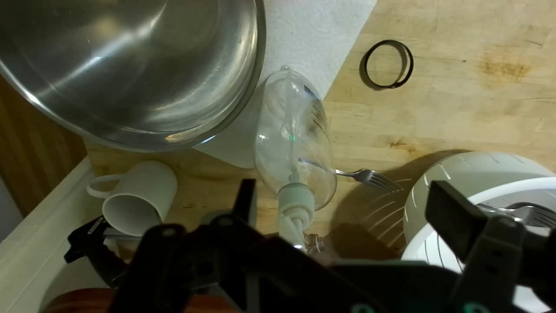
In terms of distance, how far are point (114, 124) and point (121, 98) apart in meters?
0.038

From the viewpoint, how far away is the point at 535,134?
46.1 cm

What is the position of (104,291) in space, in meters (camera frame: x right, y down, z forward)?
(-0.274, 0.208, 0.496)

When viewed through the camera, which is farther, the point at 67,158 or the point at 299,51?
the point at 67,158

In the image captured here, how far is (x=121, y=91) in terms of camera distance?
36.3cm

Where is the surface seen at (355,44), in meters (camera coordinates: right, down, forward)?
(0.096, -0.142, 0.402)

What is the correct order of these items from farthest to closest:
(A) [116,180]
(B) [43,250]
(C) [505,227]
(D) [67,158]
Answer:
(D) [67,158]
(B) [43,250]
(A) [116,180]
(C) [505,227]

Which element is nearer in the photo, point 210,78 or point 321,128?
point 321,128

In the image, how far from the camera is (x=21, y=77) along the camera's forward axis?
0.290 metres

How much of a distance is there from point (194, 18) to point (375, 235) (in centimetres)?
46.7

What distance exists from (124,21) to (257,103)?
191mm

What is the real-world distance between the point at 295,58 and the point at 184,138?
0.179 m

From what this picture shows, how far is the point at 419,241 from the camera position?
374 mm

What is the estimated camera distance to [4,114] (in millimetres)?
1345

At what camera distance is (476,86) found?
0.426 meters

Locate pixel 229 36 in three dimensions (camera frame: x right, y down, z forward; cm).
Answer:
(-6.2, -14.9, 39.4)

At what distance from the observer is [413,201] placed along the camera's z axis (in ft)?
1.449

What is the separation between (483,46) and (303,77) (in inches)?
8.88

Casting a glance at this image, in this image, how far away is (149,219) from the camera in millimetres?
483

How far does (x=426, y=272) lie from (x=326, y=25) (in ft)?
1.162

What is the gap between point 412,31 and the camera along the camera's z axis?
1.281ft

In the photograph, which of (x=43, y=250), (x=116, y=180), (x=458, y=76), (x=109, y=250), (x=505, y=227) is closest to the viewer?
(x=505, y=227)

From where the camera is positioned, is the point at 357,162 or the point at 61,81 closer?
the point at 61,81
